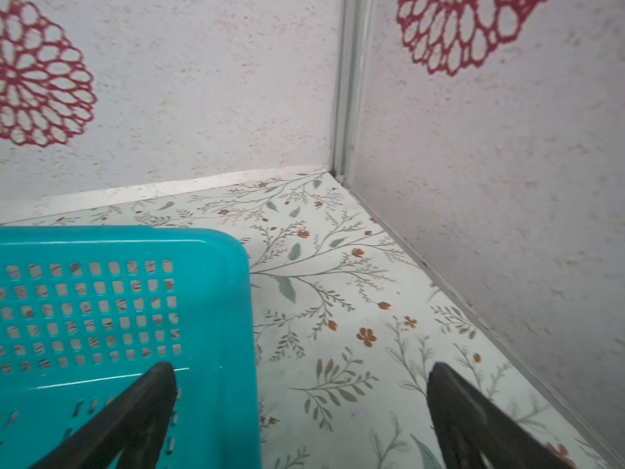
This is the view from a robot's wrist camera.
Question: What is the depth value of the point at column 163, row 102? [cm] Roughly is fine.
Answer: Maybe 39 centimeters.

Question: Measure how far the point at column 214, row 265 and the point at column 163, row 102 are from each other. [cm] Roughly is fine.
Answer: ~34 centimeters

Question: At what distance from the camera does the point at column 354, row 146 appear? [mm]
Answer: Roughly 508 millimeters.

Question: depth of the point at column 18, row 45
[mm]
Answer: 306 millimeters, roughly.

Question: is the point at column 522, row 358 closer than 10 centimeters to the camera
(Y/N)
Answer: N

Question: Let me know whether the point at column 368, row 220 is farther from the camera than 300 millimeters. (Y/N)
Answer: Y

